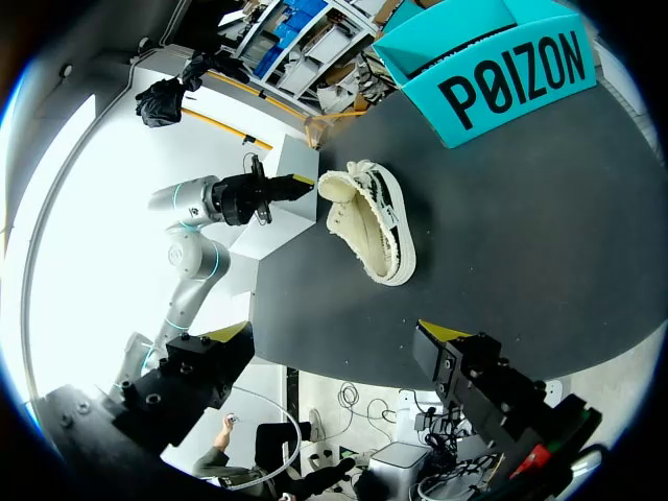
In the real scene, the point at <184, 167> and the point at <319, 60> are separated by 1579 mm, point to point.
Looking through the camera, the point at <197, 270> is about 370 mm away.
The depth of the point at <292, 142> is 626 mm.
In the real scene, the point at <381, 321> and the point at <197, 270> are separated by 356 mm, point to point.
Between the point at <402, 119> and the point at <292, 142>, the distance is 350 mm.
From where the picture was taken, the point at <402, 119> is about 433 mm away.
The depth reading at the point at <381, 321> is 350 mm.
